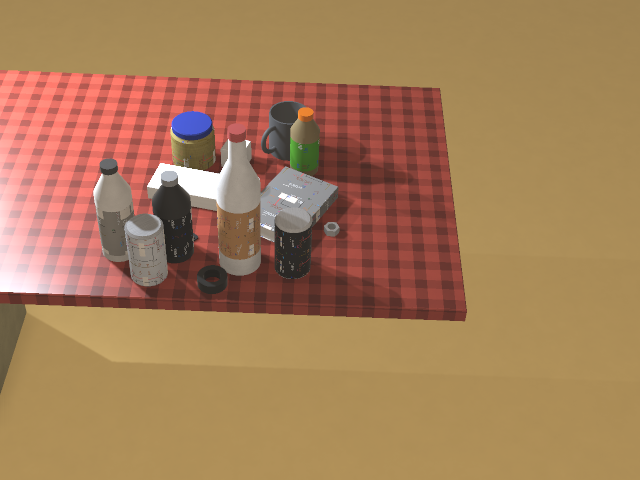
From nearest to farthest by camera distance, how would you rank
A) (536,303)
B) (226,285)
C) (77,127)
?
(226,285) → (77,127) → (536,303)

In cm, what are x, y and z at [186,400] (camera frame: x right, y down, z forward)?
(-35.1, 42.2, 260.7)

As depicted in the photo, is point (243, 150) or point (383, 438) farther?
point (383, 438)

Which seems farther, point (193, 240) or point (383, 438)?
point (383, 438)

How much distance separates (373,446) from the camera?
252.2cm

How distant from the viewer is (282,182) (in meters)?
1.95

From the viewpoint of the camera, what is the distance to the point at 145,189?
195.9cm

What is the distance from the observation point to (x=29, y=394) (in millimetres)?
2603

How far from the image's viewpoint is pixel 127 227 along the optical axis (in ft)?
5.57

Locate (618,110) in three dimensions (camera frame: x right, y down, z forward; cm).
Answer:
(109.8, -47.6, 364.3)

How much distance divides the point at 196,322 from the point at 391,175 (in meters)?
1.00

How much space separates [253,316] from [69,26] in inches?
68.01

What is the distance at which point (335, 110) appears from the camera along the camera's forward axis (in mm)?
2176

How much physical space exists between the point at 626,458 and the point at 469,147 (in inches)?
51.26

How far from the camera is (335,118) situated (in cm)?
215.4

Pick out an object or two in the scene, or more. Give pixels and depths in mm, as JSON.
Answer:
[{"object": "jar", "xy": [193, 140], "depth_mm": 1947}, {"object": "bottle", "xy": [305, 143], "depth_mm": 1945}]

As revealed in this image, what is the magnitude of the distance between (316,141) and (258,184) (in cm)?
30.3

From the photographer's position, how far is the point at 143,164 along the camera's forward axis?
201.5cm
